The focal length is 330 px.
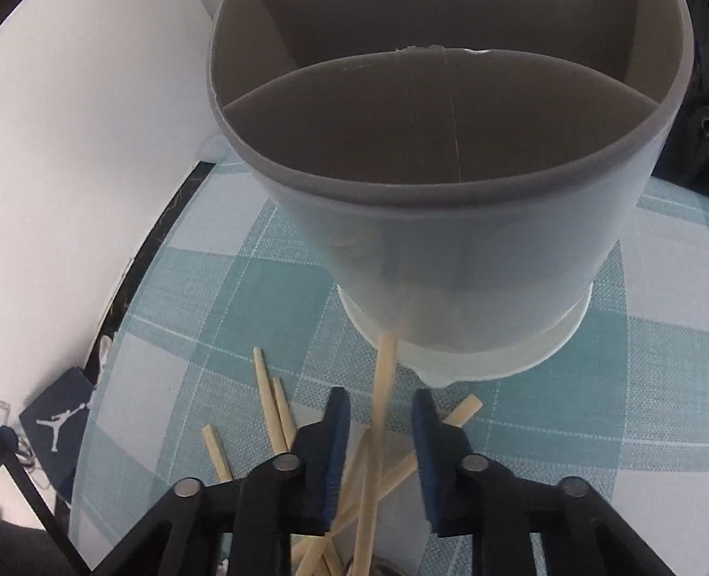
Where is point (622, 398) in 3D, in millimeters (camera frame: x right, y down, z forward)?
(111, 44, 99)

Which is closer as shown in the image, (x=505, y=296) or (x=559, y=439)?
(x=505, y=296)

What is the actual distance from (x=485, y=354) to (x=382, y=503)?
71 millimetres

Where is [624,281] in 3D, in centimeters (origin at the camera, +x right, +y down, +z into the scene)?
(13.0, -0.6, 12.2)

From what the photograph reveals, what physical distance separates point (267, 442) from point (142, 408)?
95 millimetres

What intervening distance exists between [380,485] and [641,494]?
11.1cm

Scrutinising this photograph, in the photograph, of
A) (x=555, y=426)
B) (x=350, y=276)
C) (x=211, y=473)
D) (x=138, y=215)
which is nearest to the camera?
(x=350, y=276)

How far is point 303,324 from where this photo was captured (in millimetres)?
161

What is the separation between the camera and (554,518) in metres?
0.054

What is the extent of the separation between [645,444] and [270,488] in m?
0.142

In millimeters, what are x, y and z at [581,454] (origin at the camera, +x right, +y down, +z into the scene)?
(88, 64, 95)

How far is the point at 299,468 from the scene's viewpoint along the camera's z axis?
0.075m

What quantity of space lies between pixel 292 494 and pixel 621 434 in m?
0.126

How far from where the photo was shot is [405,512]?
4.18 inches

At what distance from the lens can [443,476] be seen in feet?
0.233

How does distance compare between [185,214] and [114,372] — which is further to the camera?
[185,214]

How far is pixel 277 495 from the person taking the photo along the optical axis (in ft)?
0.214

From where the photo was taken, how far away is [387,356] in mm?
119

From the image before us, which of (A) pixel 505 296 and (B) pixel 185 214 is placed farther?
(B) pixel 185 214

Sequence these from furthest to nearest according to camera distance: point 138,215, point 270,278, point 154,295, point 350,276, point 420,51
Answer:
1. point 138,215
2. point 154,295
3. point 270,278
4. point 350,276
5. point 420,51

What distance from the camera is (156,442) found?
15.0 cm

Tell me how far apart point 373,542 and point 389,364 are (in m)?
0.074

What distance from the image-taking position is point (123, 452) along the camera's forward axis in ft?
0.498
